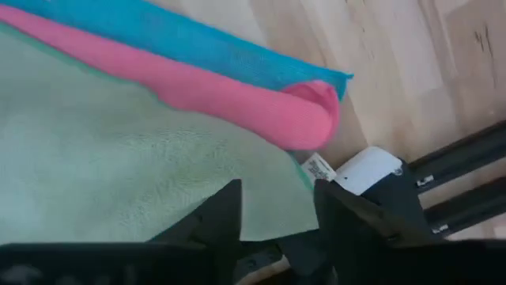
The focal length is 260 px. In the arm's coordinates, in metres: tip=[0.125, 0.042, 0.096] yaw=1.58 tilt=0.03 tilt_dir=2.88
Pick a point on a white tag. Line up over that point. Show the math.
White tag: pixel (317, 169)
Going straight down, the gripper lands at: (267, 132)
Gap right in the picture ~ 0.040 m
Gap up in the picture ~ -0.030 m
Picture right, in the arm's axes = (cos(yaw), sin(yaw)) = (cos(1.58), sin(1.58)) = (-0.009, 1.000)
Picture up, in the arm's axes = (-sin(yaw), cos(yaw)) = (-1.000, -0.009)
Move = gap right * picture right + gap up * picture up = 0.040 * (-0.009, 1.000) + (-0.030) * (-1.000, -0.009) = (0.030, 0.040) m
Goal = tip + move = (0.125, 0.042) + (0.030, 0.040) = (0.155, 0.082) m
Distance to move = sqrt(0.030**2 + 0.040**2) = 0.050 m
Lined up before the move (within 0.02 m)? 0.050 >= 0.02, so no
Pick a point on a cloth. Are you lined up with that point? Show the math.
Cloth: pixel (292, 117)
Going straight down, the gripper lands at: (267, 132)
Gap right in the picture ~ 0.018 m
Gap up in the picture ~ 0.011 m
Picture right, in the arm's axes = (cos(yaw), sin(yaw)) = (cos(1.58), sin(1.58)) = (-0.009, 1.000)
Picture up, in the arm's axes = (-sin(yaw), cos(yaw)) = (-1.000, -0.009)
Move = gap right * picture right + gap up * picture up = 0.018 * (-0.009, 1.000) + 0.011 * (-1.000, -0.009) = (-0.011, 0.018) m
Goal = tip + move = (0.125, 0.042) + (-0.011, 0.018) = (0.114, 0.060) m
Distance to move = sqrt((-0.011)**2 + 0.018**2) = 0.021 m
Lined up (within 0.02 m)? 0.021 >= 0.02, so no
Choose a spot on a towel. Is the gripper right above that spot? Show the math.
Towel: pixel (132, 22)
Going straight down, the gripper lands at: (267, 132)
Gap right in the picture ~ -0.098 m
Gap up in the picture ~ 0.077 m
Picture right, in the arm's axes = (cos(yaw), sin(yaw)) = (cos(1.58), sin(1.58)) = (-0.009, 1.000)
Picture up, in the arm's axes = (-sin(yaw), cos(yaw)) = (-1.000, -0.009)
Move = gap right * picture right + gap up * picture up = -0.098 * (-0.009, 1.000) + 0.077 * (-1.000, -0.009) = (-0.076, -0.099) m
Goal = tip + move = (0.125, 0.042) + (-0.076, -0.099) = (0.049, -0.057) m
Distance to move = sqrt((-0.076)**2 + (-0.099)**2) = 0.125 m
Lined up (within 0.02 m)? 0.125 >= 0.02, so no
